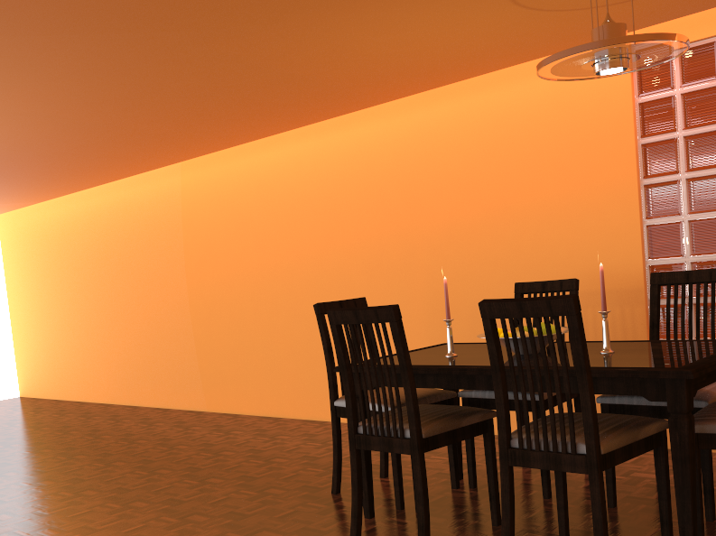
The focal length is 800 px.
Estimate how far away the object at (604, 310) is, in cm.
255.8
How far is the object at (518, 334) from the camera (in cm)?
276.5
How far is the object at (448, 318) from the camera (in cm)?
288.3
